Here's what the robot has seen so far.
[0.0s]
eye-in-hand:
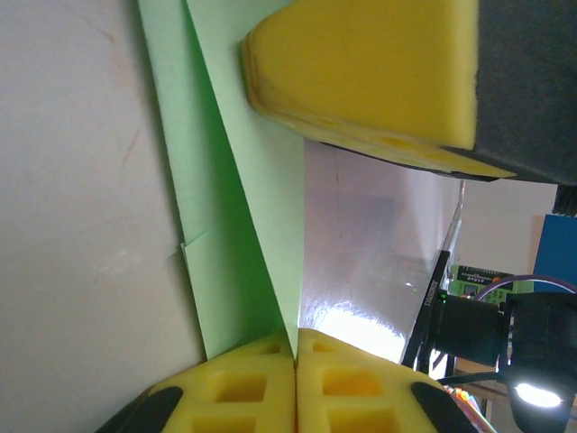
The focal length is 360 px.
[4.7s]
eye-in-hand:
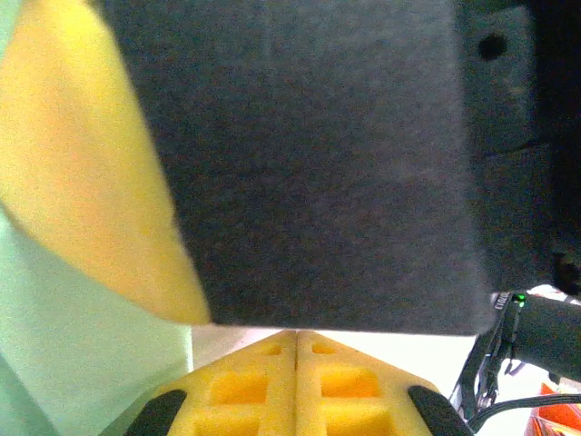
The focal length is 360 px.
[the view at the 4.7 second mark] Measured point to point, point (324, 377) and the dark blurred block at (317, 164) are fifty-two millimetres apart.
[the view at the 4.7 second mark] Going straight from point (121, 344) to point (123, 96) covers fifty-eight millimetres.
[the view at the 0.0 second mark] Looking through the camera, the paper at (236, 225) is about seventy-five millimetres away.
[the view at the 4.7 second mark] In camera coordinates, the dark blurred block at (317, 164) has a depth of thirty-five millimetres.
